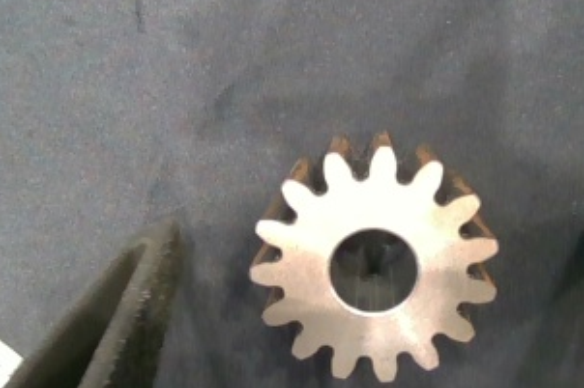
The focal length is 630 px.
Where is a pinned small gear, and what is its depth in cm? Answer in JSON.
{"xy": [393, 302], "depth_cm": 12.2}
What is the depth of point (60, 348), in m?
0.089
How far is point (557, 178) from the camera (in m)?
0.124
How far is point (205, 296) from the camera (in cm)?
13.6
